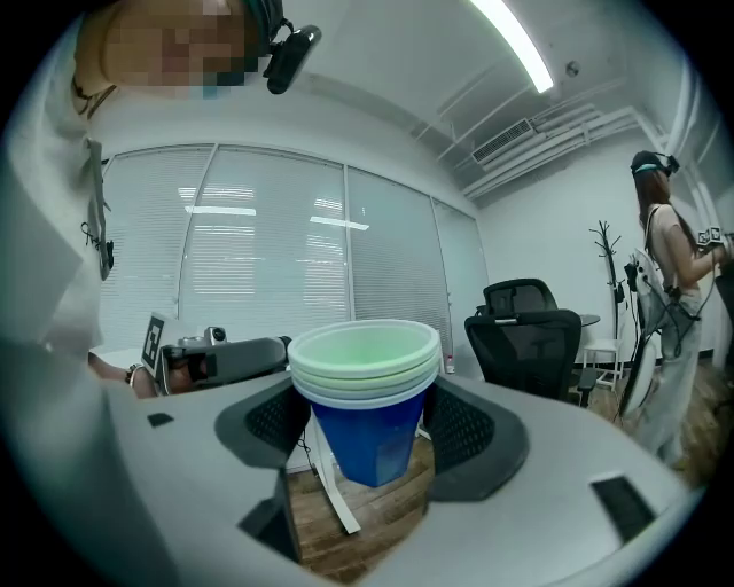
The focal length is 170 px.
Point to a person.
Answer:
(671, 288)

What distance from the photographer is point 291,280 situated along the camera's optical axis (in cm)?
104.1

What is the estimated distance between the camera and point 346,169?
4.474ft

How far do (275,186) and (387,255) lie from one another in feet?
3.317

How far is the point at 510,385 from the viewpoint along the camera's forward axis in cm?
59.6

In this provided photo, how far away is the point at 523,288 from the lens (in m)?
0.527

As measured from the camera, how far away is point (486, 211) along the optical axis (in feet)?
7.615

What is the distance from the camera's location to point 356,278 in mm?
1241

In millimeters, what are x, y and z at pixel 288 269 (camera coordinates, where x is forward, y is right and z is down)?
(1042, -495, -116)

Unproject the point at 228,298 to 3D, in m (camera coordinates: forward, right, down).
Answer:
(0.847, -0.796, 0.061)

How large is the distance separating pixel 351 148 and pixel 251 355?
75.97 inches

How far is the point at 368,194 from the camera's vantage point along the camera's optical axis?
1.434 meters

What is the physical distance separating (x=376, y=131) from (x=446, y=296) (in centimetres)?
208.9

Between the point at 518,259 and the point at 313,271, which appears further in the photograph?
the point at 518,259

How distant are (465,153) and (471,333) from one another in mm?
2851

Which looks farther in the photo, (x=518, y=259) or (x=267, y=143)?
(x=518, y=259)

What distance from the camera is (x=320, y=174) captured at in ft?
4.117

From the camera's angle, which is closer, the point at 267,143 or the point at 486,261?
the point at 267,143
